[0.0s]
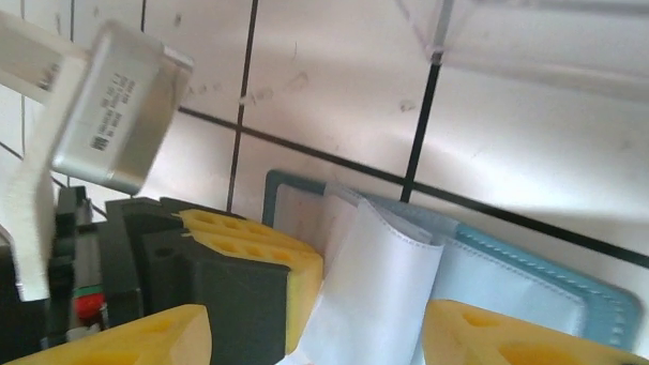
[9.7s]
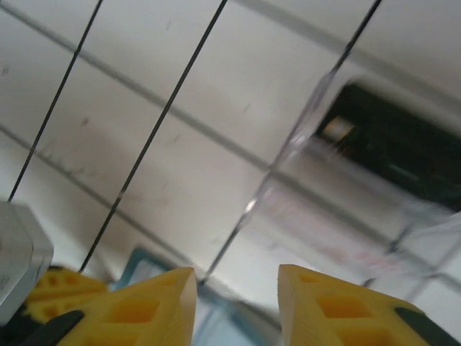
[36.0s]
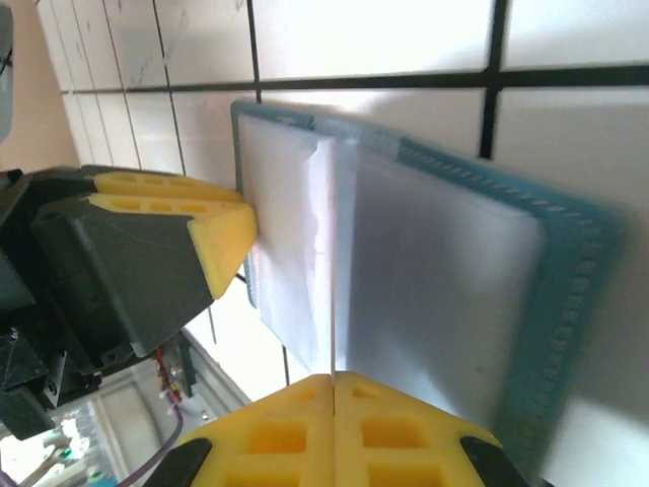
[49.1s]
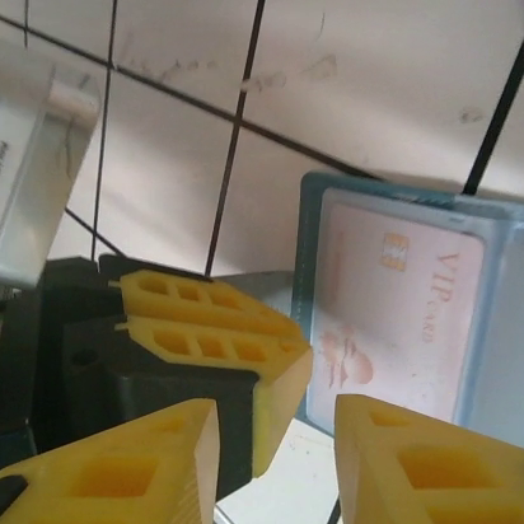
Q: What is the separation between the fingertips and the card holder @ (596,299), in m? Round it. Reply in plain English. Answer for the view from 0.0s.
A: I estimate 0.10 m.
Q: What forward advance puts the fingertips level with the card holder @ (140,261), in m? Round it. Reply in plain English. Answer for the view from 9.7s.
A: 0.12 m more.
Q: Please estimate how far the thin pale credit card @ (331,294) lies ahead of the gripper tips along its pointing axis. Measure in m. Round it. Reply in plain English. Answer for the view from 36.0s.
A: 0.05 m or so.
